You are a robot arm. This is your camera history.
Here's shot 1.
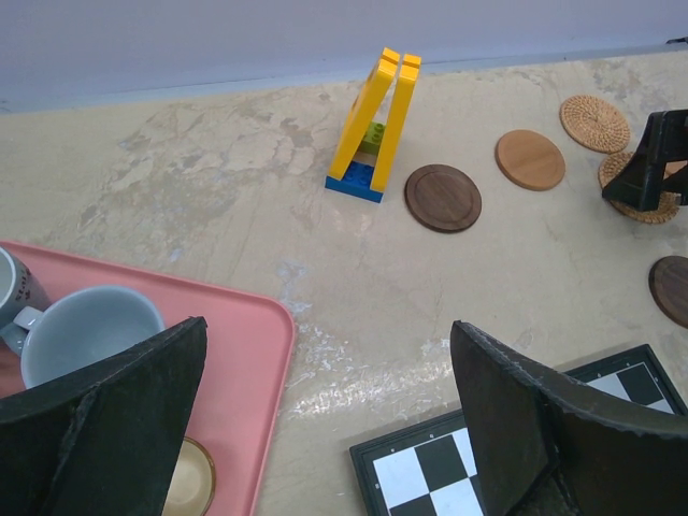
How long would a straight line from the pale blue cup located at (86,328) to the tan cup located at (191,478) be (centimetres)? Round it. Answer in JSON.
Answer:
{"answer_cm": 13}
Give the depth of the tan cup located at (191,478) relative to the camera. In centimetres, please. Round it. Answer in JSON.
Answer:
{"answer_cm": 28}
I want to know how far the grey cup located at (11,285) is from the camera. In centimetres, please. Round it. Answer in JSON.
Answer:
{"answer_cm": 29}
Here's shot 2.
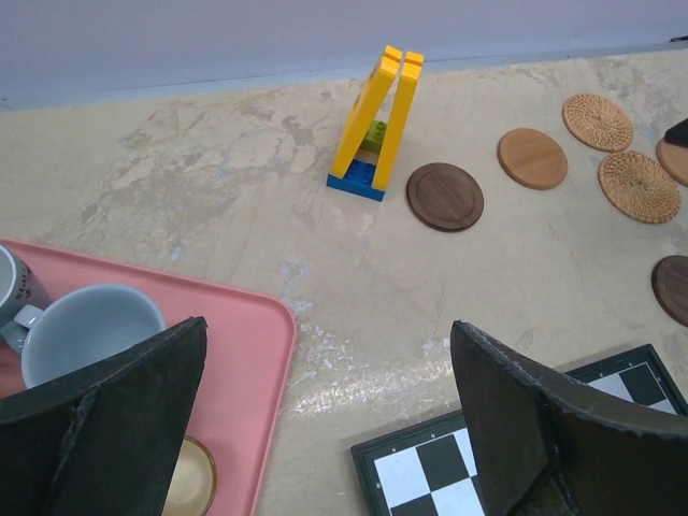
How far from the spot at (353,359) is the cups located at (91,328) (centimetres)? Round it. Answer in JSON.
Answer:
{"answer_cm": 21}
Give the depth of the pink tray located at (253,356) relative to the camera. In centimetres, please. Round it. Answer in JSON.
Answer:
{"answer_cm": 37}
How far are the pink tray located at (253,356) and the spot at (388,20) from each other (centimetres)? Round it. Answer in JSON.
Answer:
{"answer_cm": 44}
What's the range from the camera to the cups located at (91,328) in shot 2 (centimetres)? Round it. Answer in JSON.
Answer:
{"answer_cm": 30}
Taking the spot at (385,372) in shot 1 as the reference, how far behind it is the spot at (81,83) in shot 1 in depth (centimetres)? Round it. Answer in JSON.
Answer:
{"answer_cm": 9}
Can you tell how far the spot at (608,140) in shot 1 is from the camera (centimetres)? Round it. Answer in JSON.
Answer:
{"answer_cm": 56}
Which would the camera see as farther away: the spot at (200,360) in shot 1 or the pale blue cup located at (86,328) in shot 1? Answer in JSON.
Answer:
{"answer": "pale blue cup located at (86,328) in shot 1"}
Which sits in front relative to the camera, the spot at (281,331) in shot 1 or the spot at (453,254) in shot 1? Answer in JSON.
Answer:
{"answer": "spot at (281,331) in shot 1"}
